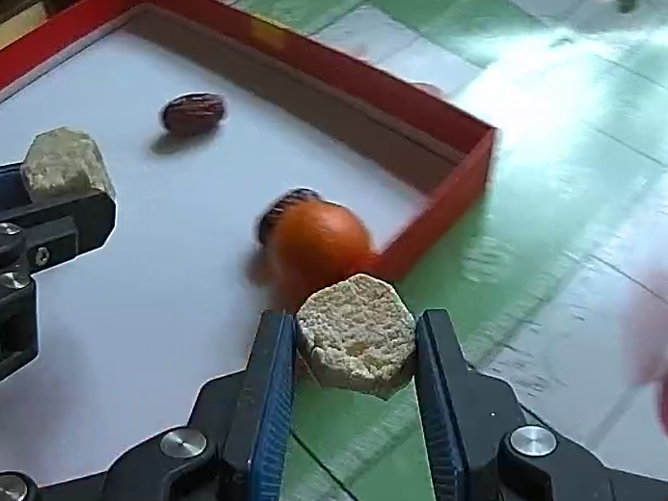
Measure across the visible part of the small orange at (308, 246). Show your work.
True size: about 3.3 cm
Endpoints: (273, 267), (359, 219)
Apparent size = sqrt((359 - 273)^2 + (267 - 219)^2) = 98 px
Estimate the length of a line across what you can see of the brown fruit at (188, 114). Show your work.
True size: about 3.0 cm
Endpoints: (161, 114), (225, 114)
Apparent size = 225 - 161 = 64 px
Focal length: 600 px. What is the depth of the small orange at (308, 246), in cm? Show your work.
Depth = focal length * true size / apparent size = 600 * 3.3 / 98 = 20.2 cm
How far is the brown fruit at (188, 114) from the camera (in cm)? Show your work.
Depth = focal length * true size / apparent size = 600 * 3.0 / 64 = 28.1 cm
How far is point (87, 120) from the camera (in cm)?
29.3
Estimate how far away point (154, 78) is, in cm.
31.5
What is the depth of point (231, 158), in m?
0.262
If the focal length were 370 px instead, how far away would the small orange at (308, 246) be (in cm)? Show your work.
Depth = focal length * true size / apparent size = 370 * 3.3 / 98 = 12.5 cm
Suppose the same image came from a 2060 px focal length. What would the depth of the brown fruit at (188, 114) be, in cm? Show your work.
Depth = focal length * true size / apparent size = 2060 * 3.0 / 64 = 96.6 cm
